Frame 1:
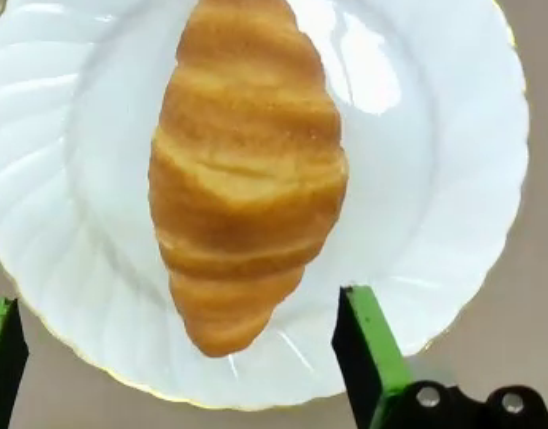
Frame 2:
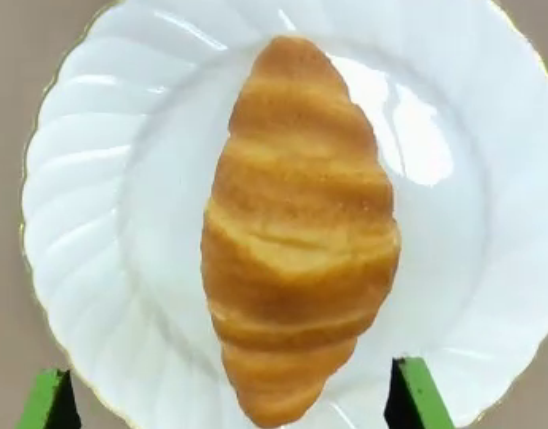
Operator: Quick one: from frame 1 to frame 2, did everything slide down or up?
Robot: down
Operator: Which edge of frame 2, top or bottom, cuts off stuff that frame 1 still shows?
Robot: bottom
